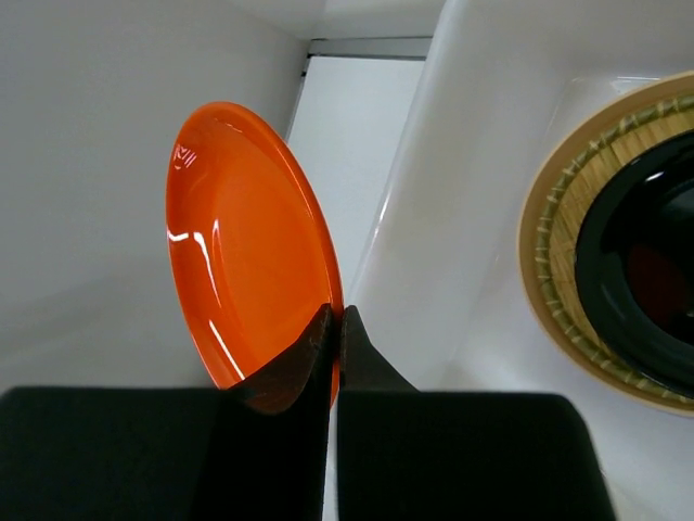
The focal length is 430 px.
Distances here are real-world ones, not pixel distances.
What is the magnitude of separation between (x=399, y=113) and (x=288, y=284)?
374 mm

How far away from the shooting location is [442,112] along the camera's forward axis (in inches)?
12.37

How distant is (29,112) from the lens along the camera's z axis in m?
0.535

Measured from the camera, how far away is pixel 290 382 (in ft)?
0.262

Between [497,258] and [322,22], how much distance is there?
42.0cm

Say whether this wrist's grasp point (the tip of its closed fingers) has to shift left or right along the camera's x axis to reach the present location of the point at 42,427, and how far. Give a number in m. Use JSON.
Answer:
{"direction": "left", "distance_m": 0.018}

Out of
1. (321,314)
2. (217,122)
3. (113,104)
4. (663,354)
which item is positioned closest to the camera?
(321,314)

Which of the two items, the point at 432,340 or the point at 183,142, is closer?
the point at 183,142

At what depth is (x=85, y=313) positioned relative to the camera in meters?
0.663

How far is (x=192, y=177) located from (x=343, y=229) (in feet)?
1.162

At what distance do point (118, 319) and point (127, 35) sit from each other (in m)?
0.431

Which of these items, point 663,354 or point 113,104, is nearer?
point 663,354

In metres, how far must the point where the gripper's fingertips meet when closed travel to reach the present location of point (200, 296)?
0.113

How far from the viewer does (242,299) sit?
0.207m

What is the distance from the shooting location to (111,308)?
0.684 meters

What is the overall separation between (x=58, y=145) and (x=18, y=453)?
0.674 meters

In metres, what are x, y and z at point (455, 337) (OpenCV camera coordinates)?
(0.093, 0.075, 0.400)

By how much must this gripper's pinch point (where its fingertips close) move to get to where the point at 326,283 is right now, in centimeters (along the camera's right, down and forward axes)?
(-0.4, -1.0, -0.5)

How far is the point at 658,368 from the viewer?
9.36 inches

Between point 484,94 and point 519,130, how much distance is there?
0.052m

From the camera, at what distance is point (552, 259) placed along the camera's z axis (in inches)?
11.83

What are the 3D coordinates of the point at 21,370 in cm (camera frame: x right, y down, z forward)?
(-51.1, 17.2, 64.1)

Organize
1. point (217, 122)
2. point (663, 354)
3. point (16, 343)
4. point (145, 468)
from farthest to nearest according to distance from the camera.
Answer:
point (16, 343) → point (663, 354) → point (217, 122) → point (145, 468)

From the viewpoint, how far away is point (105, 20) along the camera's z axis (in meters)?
0.546

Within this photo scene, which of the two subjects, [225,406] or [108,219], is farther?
[108,219]

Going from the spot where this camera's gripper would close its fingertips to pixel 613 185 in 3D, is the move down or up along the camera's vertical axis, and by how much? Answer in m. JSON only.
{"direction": "up", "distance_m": 0.065}

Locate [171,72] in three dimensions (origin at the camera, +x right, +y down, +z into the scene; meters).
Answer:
(-0.268, -0.269, 0.612)
